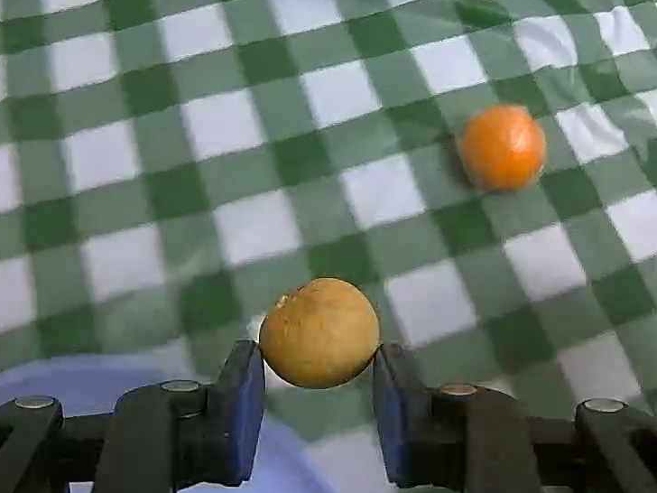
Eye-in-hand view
Would the orange fruit at (503,144) go between two walls 1in apart? (yes/no) no
which is nearer, the orange fruit at (503,144) or the round tan fruit at (322,332) round tan fruit
